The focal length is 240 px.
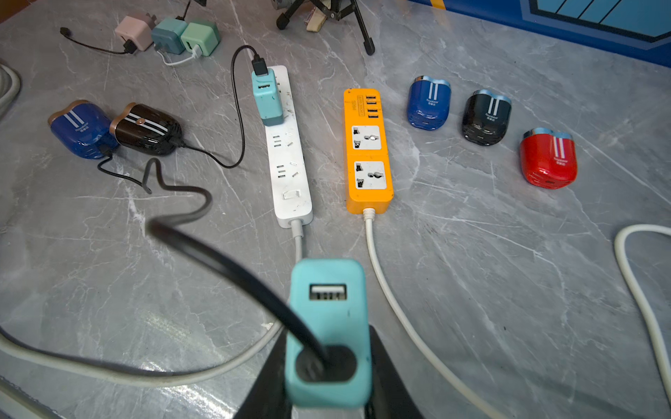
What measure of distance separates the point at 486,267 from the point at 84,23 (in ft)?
2.345

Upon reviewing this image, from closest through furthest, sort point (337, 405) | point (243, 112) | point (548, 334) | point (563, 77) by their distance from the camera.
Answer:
point (337, 405), point (548, 334), point (243, 112), point (563, 77)

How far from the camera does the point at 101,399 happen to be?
0.668 feet

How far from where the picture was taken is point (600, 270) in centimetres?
25.7

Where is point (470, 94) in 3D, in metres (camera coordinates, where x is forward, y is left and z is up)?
(0.361, -0.220, 0.159)

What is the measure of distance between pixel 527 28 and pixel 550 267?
1.481ft

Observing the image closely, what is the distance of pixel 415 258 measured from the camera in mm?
258

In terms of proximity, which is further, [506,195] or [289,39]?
[289,39]

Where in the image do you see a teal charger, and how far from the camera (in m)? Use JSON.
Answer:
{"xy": [329, 311], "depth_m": 0.075}

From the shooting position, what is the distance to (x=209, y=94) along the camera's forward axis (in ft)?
1.144

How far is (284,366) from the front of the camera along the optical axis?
73 mm

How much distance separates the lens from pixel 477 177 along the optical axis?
30.1cm

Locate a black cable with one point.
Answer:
(233,267)

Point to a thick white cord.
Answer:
(297, 236)

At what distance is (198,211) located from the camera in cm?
27.4

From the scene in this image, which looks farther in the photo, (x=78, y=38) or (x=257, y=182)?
(x=78, y=38)

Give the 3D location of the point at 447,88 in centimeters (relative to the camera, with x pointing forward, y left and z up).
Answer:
(31.9, -16.3, 14.7)

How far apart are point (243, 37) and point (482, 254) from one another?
0.473 meters

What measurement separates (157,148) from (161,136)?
15 mm

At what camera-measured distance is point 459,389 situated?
206mm
